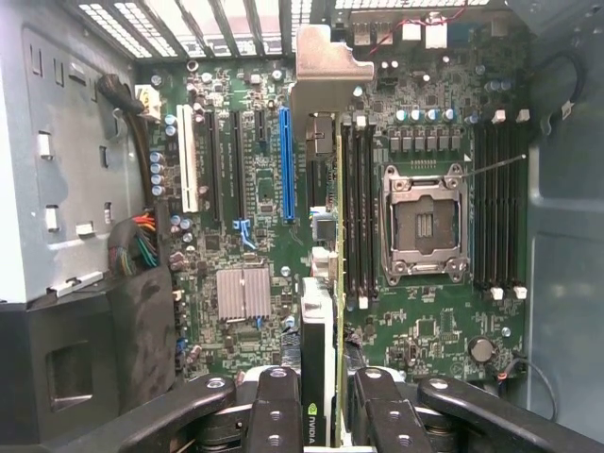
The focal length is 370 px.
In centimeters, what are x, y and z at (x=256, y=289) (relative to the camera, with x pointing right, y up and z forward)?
(-3.8, -5.0, 31.7)

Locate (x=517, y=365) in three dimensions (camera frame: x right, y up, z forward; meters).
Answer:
(0.194, -0.121, 0.329)

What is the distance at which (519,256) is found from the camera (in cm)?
32.2

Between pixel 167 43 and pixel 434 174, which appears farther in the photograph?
pixel 434 174

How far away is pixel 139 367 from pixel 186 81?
22.2 centimetres

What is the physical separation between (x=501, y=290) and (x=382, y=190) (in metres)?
0.131

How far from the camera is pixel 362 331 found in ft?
1.076

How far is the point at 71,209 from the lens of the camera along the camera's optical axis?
0.213 m

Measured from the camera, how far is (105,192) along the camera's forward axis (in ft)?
0.829

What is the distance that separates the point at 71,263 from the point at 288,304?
0.564 ft

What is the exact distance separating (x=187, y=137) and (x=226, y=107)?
42 millimetres

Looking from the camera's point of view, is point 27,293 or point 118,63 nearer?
point 27,293

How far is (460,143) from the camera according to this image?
1.031 ft

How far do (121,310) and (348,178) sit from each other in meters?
0.197

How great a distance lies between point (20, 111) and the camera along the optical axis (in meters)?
0.177

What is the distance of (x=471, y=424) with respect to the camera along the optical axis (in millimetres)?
92

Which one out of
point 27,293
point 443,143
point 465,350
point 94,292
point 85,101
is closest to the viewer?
point 27,293

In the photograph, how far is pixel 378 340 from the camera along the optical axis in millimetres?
329

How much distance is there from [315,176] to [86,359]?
0.207 m

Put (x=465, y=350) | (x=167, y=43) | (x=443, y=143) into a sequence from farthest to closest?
(x=465, y=350) → (x=443, y=143) → (x=167, y=43)

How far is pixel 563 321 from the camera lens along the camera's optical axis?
28.3 centimetres

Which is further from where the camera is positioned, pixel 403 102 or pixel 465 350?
pixel 465 350

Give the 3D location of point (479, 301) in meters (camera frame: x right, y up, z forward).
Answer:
(0.158, -0.063, 0.328)
